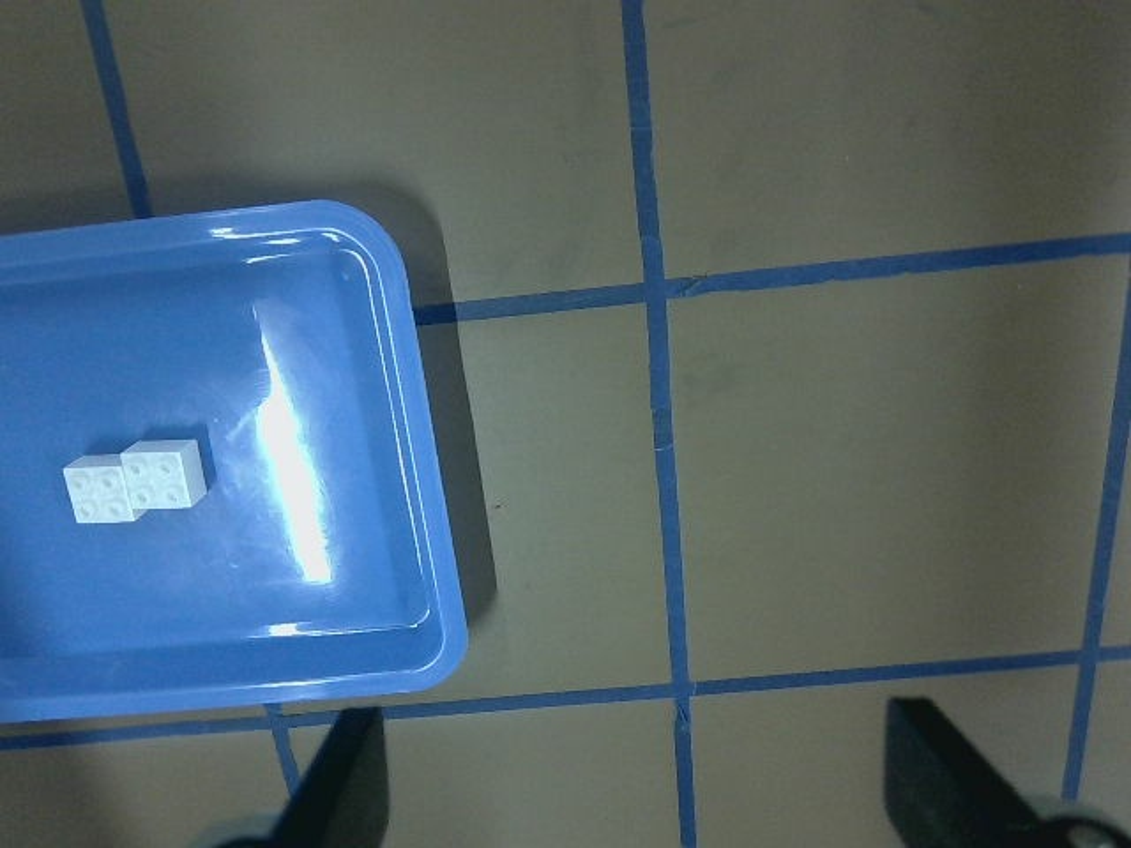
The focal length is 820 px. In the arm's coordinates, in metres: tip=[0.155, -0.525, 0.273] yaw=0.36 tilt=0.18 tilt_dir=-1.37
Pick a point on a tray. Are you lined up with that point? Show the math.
Tray: at (232, 610)
Going straight down, the gripper lands at: (608, 391)
Offset right in the image ≈ -0.217 m
Offset up in the image ≈ -0.129 m
Image right, in the arm's axes = (cos(yaw), sin(yaw)) = (cos(0.36), sin(0.36)) = (0.936, 0.352)
Image up, in the arm's axes = (-sin(yaw), cos(yaw)) = (-0.352, 0.936)
Move = offset right * image right + offset up * image up = -0.217 * (0.936, 0.352) + (-0.129) * (-0.352, 0.936) = (-0.158, -0.197) m
Target = tip + move = (0.155, -0.525) + (-0.158, -0.197) = (-0.003, -0.722) m
Distance to move = sqrt((-0.158)^2 + (-0.197)^2) = 0.253 m
Lined up (within 0.02 m)? 0.253 >= 0.02, so no
